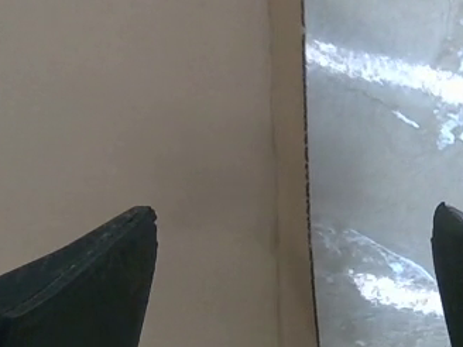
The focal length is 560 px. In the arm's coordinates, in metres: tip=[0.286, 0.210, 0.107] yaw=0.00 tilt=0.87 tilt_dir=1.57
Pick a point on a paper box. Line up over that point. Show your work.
Paper box: pixel (68, 9)
Spot straight below the gripper: (293, 193)
Gap right in the picture ≈ -0.095 m
Gap up in the picture ≈ 0.078 m
Picture right, in the arm's axes = (cos(yaw), sin(yaw)) = (cos(0.00), sin(0.00)) = (1.000, 0.000)
Picture up, in the arm's axes = (-sin(yaw), cos(yaw)) = (0.000, 1.000)
Move = gap right × picture right + gap up × picture up = -0.095 × (1.000, 0.000) + 0.078 × (0.000, 1.000) = (-0.095, 0.078) m
Target = tip + move = (0.286, 0.210) + (-0.095, 0.078) = (0.191, 0.288) m
Length of the move = √((-0.095)² + 0.078²) = 0.123 m
Lined up to begin with (within 0.02 m)? 0.123 ≥ 0.02, so no
